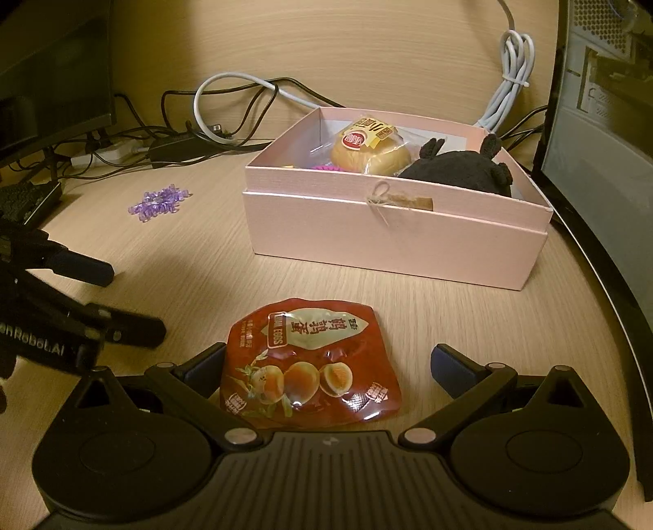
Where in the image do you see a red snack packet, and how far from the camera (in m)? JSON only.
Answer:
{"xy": [310, 367], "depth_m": 0.134}

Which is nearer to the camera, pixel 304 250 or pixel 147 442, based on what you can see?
pixel 147 442

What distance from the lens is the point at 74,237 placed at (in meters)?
0.248

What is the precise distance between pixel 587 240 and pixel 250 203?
0.276m

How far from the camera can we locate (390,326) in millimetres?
172

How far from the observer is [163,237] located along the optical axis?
240mm

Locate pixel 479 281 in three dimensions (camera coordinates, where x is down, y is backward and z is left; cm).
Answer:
(0.2, -19.3, -10.5)

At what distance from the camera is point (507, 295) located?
7.42 inches

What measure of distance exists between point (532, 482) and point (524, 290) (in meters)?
0.192

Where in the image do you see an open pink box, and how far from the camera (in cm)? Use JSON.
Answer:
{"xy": [392, 241], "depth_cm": 18.8}

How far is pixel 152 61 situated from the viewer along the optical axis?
1.119ft

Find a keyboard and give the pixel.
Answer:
[25, 200]

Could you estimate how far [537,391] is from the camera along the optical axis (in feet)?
0.212

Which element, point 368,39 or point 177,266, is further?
point 368,39

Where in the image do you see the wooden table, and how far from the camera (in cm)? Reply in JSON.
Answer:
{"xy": [327, 277], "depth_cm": 20.2}

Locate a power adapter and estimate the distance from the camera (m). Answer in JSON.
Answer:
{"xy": [180, 149], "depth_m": 0.361}

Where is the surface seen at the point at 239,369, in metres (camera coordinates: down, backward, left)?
(0.043, -0.134, 0.042)

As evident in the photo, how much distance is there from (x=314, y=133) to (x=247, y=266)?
0.165 metres

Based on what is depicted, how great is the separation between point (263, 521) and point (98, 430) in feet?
0.141

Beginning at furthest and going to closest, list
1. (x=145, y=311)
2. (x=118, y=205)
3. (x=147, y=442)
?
(x=118, y=205)
(x=145, y=311)
(x=147, y=442)

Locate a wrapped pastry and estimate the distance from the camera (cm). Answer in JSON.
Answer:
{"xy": [369, 151], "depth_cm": 22.4}

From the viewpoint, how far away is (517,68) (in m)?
0.240

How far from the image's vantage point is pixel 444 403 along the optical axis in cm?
13.6
